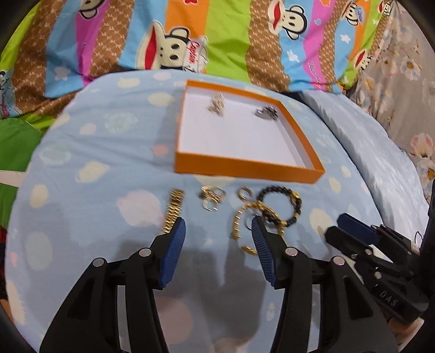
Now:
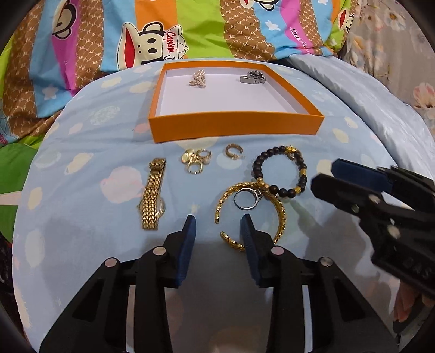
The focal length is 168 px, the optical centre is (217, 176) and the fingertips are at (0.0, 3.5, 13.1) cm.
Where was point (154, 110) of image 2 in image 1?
[178, 141]
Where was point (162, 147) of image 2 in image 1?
[181, 179]
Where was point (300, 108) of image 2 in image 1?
[306, 157]
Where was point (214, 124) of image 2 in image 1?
[231, 167]
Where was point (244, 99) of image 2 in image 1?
[257, 138]
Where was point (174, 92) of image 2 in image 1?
[194, 116]
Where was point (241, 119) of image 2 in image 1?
[256, 167]
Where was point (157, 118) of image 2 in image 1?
[183, 154]
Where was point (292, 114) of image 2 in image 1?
[299, 168]
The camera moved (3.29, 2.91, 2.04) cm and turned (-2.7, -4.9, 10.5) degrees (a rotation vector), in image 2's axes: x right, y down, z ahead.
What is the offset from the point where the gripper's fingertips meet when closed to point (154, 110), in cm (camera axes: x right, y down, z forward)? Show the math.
In image 1: (178, 141)
Lens distortion: too large to triangulate
Depth ≈ 16.5 cm
Right of the camera ≈ -6.9 cm
Down from the camera ≈ -7.2 cm
From the fingertips = (right, down, depth) - fingertips = (-6.9, -7.2, 16.5) - (0.0, 3.5, 13.1) = (-6.9, -10.7, 3.4) cm
Between the fingers? no
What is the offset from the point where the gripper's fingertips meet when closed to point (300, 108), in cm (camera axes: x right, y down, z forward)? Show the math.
In image 1: (306, 157)
Lens distortion: too large to triangulate
Depth ≈ 21.6 cm
Right of the camera ≈ 12.5 cm
Down from the camera ≈ -10.2 cm
From the fingertips = (right, down, depth) - fingertips = (12.5, -10.2, 21.6) - (0.0, 3.5, 13.1) = (12.5, -13.7, 8.5) cm
Between the fingers? no
